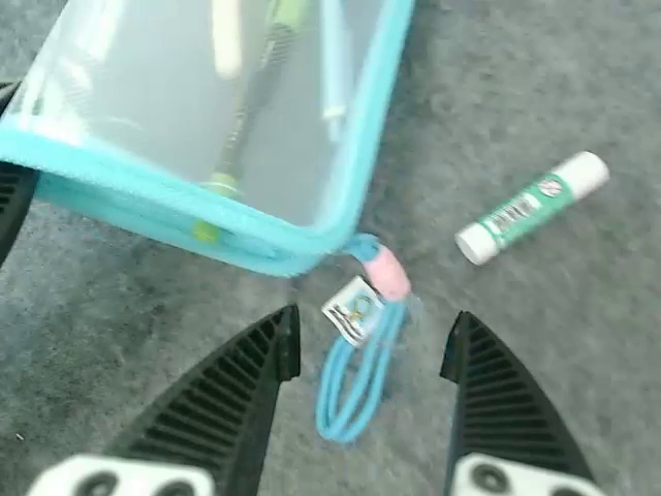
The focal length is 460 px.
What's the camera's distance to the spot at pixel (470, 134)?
254 mm
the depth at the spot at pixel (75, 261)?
245 mm
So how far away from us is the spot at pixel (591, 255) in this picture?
263 mm
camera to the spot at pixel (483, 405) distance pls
94 mm
